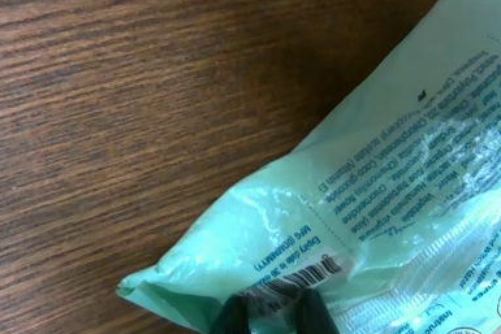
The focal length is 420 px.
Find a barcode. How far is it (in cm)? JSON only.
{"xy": [273, 291], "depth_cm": 8.5}
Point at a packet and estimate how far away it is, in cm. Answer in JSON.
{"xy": [420, 213], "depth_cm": 8.3}
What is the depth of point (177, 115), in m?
0.089
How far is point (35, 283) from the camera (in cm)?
8.5
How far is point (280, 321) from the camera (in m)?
0.089
